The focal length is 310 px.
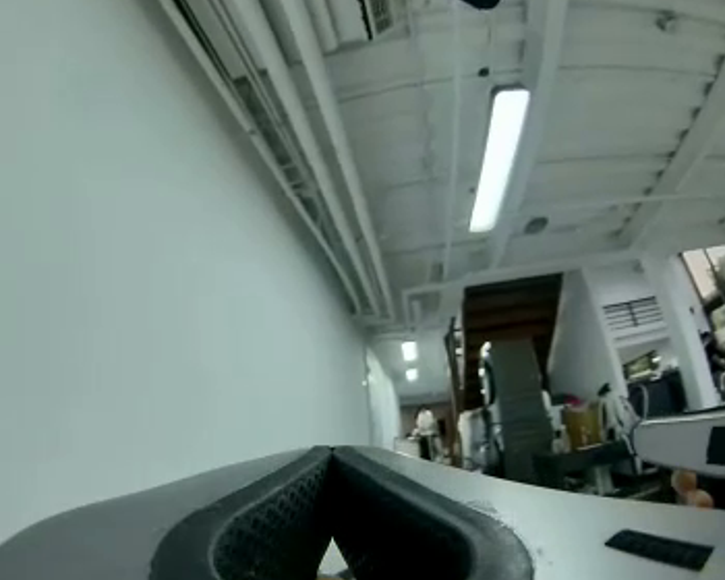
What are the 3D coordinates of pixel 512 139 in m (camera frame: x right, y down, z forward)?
(0.794, -0.775, 1.493)

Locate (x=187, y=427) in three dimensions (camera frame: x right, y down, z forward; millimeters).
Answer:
(-497, 403, 769)

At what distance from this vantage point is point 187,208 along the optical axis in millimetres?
937

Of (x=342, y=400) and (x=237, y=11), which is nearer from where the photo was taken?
(x=237, y=11)

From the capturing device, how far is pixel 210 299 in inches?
39.50

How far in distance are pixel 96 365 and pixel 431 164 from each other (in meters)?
2.089

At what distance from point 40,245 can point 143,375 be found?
1.301 feet

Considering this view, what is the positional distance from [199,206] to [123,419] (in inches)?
30.11

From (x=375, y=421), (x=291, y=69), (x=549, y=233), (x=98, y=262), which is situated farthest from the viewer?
(x=375, y=421)

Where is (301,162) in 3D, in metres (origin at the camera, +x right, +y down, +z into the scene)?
(-0.326, -0.710, 1.635)

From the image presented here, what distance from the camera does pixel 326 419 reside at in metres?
1.983

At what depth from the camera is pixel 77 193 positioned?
0.512 m

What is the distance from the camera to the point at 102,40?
547 millimetres

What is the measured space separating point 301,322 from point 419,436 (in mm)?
3098

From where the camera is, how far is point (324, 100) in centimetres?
124.4

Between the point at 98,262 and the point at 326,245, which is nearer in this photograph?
the point at 98,262

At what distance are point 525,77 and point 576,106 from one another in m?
0.465

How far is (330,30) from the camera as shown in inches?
41.12

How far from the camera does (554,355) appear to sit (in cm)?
342.1

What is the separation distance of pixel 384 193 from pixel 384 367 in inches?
85.72

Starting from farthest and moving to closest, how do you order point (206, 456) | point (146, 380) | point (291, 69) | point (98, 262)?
point (291, 69) > point (206, 456) > point (146, 380) > point (98, 262)

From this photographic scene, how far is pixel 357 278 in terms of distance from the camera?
9.110 feet

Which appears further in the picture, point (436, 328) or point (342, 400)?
point (436, 328)
